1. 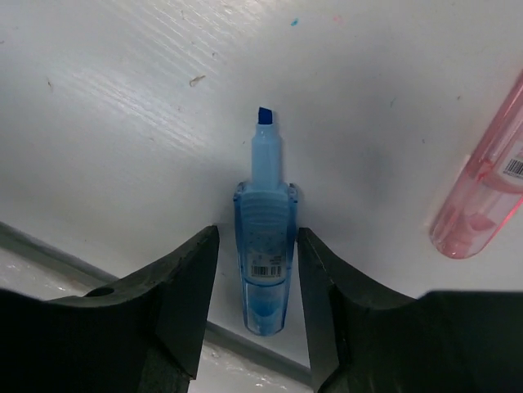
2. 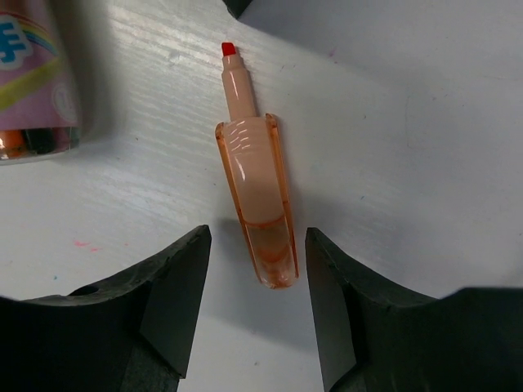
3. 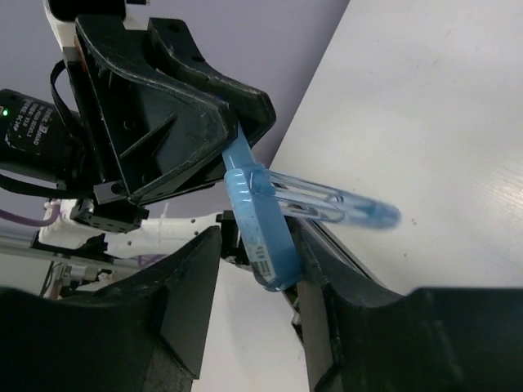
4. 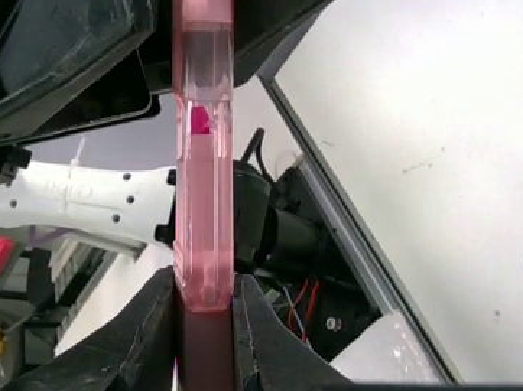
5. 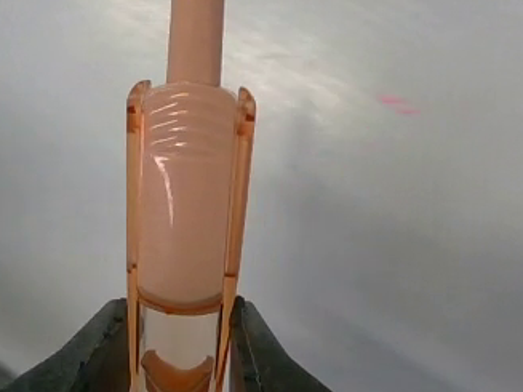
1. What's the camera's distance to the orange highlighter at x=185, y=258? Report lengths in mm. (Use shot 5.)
129 mm
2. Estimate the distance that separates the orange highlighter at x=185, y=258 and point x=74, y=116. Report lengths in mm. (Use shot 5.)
142 mm
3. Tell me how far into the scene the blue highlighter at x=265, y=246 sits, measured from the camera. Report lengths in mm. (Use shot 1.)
137 mm
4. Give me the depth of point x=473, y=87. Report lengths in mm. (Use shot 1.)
117 mm
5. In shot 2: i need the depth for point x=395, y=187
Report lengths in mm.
150 mm
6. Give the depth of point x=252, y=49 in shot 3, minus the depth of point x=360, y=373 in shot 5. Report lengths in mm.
420 mm
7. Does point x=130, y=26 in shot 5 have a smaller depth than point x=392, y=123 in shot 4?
yes
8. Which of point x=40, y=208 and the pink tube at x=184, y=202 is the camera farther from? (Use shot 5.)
point x=40, y=208
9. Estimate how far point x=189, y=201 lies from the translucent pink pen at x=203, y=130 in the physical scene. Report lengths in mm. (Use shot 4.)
15 mm
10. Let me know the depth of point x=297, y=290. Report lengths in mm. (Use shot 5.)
236 mm
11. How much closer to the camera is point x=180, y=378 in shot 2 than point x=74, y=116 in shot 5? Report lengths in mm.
146 mm
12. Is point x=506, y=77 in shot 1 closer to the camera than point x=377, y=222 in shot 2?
yes
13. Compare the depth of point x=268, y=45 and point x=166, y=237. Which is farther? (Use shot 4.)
point x=166, y=237
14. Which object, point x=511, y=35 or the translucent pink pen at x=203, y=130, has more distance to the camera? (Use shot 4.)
point x=511, y=35
